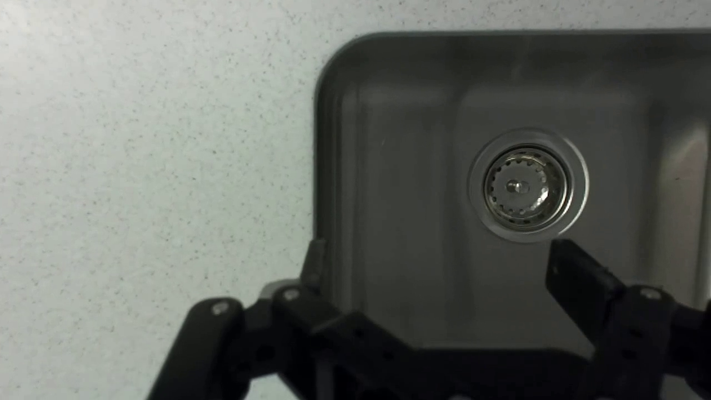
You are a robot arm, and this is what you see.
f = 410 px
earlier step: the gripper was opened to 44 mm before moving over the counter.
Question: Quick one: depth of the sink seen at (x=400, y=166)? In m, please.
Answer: 0.413 meters

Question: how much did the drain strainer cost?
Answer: i can't tell the strainer's price from a photo.

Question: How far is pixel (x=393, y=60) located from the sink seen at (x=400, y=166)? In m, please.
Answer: 0.103 meters

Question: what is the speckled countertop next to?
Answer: the speckled countertop is next to the sink.

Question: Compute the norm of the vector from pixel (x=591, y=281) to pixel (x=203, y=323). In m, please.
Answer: 0.116 meters

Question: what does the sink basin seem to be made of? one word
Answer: metal

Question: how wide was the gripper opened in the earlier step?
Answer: it was opened to 44 mm.

